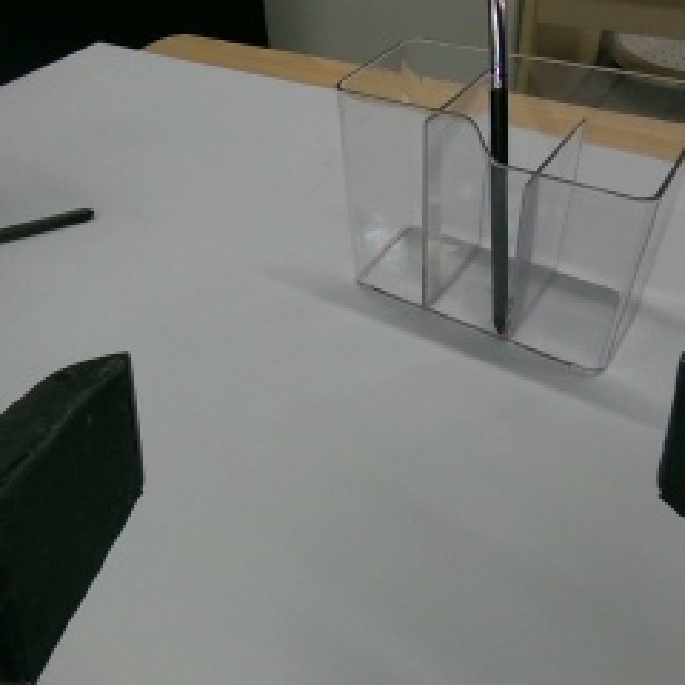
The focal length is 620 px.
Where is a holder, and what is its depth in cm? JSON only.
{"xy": [603, 124], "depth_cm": 24.8}
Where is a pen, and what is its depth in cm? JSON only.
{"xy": [75, 218], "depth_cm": 37.5}
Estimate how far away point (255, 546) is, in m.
0.216
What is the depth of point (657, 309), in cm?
28.2
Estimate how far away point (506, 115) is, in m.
0.254
